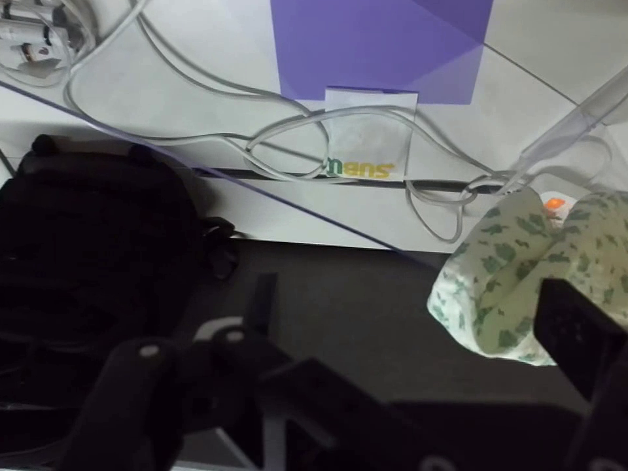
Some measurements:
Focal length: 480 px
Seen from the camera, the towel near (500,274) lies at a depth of 27.7 cm.
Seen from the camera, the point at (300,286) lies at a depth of 91.1 cm.
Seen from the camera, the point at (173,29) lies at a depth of 62.2 cm.
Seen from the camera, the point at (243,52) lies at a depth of 63.3 cm.
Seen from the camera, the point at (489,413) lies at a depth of 9.3 cm.
